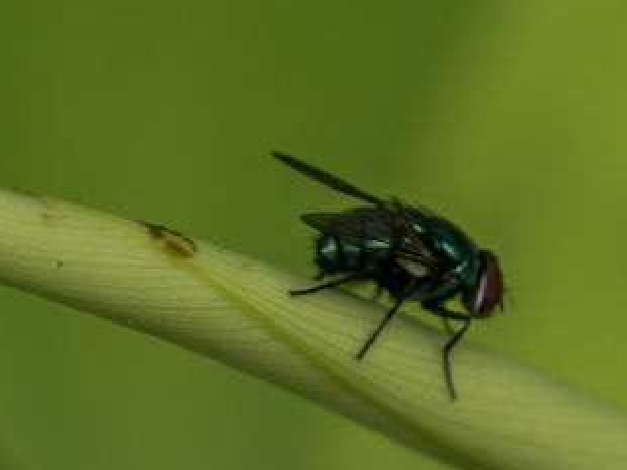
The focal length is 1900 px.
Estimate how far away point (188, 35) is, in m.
0.101
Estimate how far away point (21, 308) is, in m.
0.098
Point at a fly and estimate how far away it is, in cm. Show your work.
Pixel: (402, 259)
Endpoints: (273, 155), (491, 312)
Size in the image = √((491 - 273)² + (312 - 155)²) = 269 px
Physical size ≈ 1.1 cm
Depth = focal length · physical size / size in the image = 1900 · 1.1 / 269 = 7.8 cm
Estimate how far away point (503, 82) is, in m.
0.102
